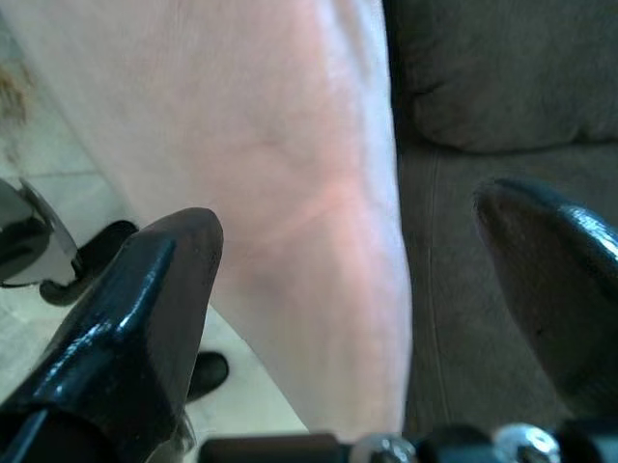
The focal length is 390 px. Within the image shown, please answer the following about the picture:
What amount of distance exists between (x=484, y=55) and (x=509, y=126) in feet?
0.191

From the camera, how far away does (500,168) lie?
1.082ft

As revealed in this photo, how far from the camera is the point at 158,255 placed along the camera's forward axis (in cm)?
6.8

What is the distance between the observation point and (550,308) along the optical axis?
0.246 ft

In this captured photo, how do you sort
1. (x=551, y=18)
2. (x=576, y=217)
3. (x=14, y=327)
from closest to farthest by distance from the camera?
(x=576, y=217), (x=551, y=18), (x=14, y=327)

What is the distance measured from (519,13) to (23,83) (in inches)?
29.25

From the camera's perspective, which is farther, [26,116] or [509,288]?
[26,116]

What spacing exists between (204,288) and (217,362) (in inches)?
25.21

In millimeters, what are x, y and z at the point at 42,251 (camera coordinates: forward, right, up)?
(420, -289, -33)

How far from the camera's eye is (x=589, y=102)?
285 millimetres

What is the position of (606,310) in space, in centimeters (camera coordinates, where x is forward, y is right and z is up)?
(6.2, 4.8, -1.4)

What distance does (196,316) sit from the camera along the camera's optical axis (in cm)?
8.0

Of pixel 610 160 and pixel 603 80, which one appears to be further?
pixel 610 160

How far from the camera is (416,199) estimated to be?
1.291 feet

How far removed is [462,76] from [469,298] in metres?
0.189

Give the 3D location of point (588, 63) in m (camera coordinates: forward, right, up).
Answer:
(0.269, 0.196, 0.110)

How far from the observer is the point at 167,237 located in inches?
2.87

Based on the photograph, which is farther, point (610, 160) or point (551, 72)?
point (610, 160)

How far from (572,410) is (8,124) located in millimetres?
807

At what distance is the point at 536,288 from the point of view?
0.079m

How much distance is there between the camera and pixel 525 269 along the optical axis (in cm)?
8.2

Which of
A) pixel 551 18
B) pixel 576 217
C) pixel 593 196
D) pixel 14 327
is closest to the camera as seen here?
pixel 576 217

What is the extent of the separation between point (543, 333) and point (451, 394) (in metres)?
0.327
